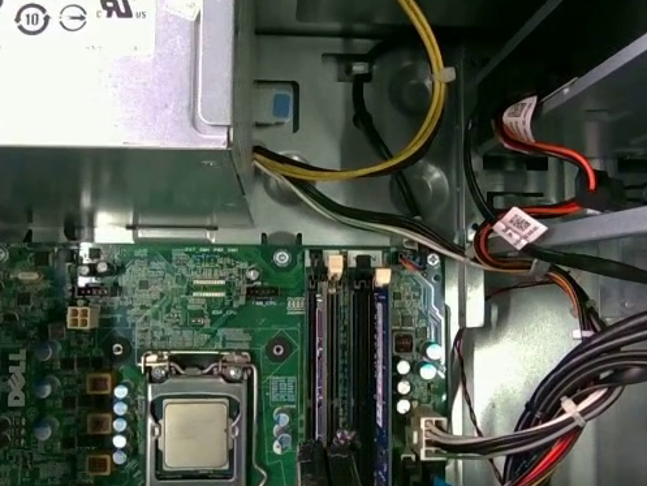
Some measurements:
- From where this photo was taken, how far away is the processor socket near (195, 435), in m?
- Roughly 0.229 m
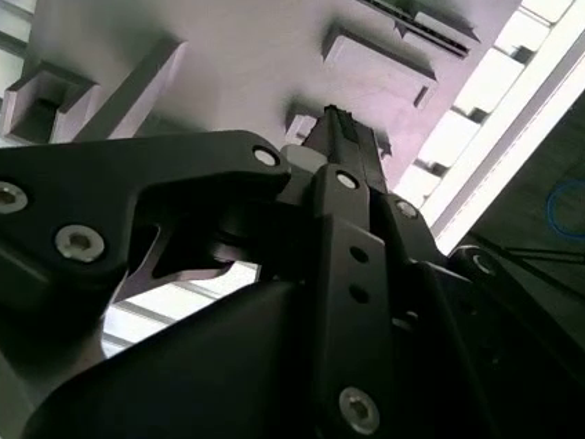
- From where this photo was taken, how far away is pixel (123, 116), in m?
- Roughly 0.207 m
